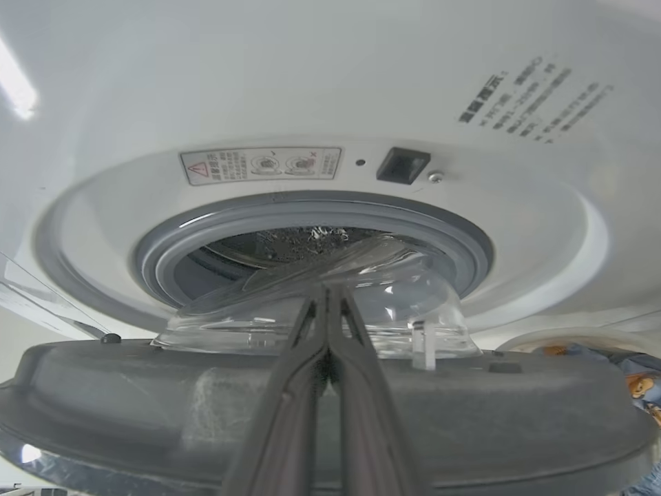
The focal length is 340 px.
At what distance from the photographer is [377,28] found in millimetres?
97

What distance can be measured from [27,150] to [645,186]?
0.283m

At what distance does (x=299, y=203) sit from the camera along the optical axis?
0.681ft

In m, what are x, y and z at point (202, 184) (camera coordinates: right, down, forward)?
(-0.074, -0.036, 0.194)

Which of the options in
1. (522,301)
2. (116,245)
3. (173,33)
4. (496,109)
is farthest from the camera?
(522,301)

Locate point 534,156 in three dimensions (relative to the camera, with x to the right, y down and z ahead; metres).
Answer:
(0.084, -0.038, 0.139)

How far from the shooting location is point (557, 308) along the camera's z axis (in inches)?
12.87

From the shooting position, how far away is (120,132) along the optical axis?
0.136m

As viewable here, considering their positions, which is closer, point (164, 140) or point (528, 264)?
point (164, 140)

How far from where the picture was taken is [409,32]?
9.7 centimetres

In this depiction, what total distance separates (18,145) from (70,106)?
45 mm

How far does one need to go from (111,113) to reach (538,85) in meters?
0.154

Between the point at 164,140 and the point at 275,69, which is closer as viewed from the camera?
the point at 275,69

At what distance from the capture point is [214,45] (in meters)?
0.103

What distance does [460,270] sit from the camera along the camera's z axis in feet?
0.837

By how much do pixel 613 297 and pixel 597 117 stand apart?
242 millimetres

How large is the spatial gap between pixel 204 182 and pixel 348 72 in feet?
0.376

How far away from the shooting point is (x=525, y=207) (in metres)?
0.201

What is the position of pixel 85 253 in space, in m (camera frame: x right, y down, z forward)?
(-0.201, 0.004, 0.273)

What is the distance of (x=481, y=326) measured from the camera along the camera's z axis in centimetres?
42.8

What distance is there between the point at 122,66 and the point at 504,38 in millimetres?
121

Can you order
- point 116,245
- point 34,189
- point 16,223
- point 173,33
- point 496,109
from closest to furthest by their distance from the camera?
point 173,33
point 496,109
point 34,189
point 16,223
point 116,245

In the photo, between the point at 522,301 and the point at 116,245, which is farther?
the point at 522,301
